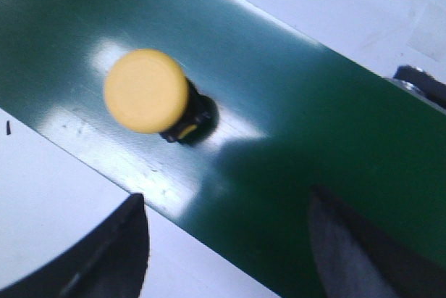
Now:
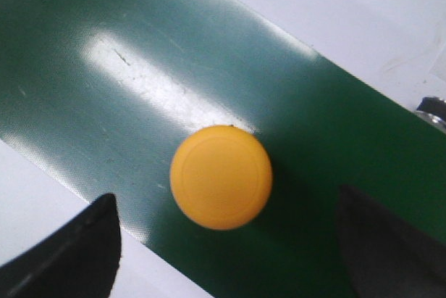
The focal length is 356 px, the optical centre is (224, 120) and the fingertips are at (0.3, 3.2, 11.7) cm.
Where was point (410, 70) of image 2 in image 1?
[388, 44]
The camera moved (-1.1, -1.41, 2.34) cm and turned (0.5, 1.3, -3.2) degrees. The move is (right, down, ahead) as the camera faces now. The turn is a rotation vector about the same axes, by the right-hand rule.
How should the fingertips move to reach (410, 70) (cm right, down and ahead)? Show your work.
Same point in image 1: (388, 44)
Lens distortion: small
Without the rotation = (388, 44) rotated by (-0.5, -1.3, 3.2) degrees = (382, 57)
Disparity in x = 382 - 410 = -28 px
Pixels from centre = 382 - 224 = 158 px
Depth = (focal length × move right - pixels from centre × move ahead) / disparity = (356 × (-1.1) - 158 × 2.34) / (-28) = (-391.6 - 369.72) / (-28) = -761.32 / (-28) = 27.2 cm
Right of the camera ≈ 14.1 cm
Down from the camera ≈ -3.7 cm
From the fingertips = (right, down, depth) - fingertips = (14.1, -3.7, 27.2) - (0.3, 3.2, 11.7) = (13.8, -6.9, 15.5) cm
Between the fingers? no
